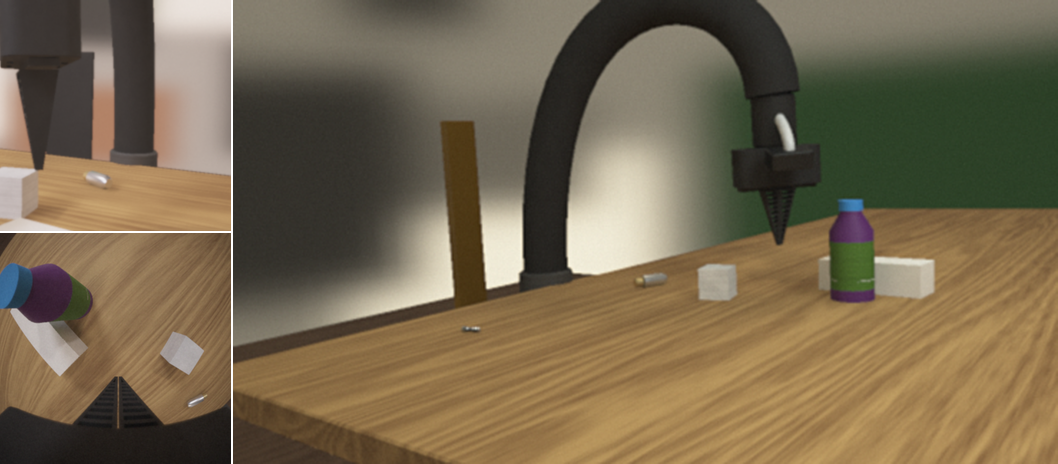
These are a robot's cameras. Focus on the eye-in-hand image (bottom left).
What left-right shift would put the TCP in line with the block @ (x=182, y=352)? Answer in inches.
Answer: right 3.3 inches
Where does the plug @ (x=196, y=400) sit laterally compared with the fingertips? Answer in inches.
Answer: right 6.6 inches
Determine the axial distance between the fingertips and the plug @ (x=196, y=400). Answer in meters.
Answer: 0.048 meters
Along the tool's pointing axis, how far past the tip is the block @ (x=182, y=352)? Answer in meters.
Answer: 0.019 meters
